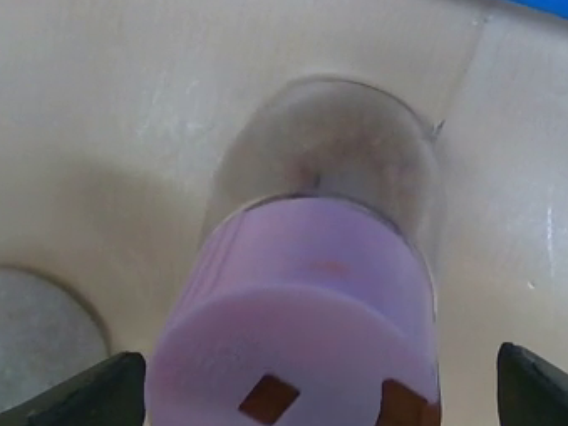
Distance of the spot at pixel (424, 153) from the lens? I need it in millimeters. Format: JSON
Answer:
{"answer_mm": 190}
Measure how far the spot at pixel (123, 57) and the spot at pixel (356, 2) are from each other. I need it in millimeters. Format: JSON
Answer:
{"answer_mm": 66}
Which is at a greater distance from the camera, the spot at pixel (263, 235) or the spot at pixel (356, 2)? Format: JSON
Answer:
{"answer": "spot at pixel (356, 2)"}
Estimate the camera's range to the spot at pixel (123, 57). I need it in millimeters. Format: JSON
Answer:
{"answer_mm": 192}
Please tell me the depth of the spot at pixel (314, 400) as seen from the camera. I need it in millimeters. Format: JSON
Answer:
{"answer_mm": 98}
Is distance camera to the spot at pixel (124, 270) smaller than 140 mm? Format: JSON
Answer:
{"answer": false}
